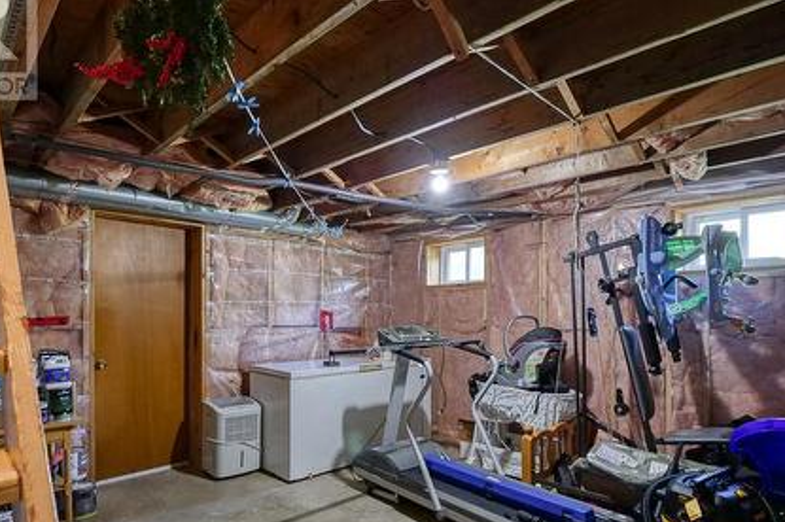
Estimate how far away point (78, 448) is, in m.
3.062
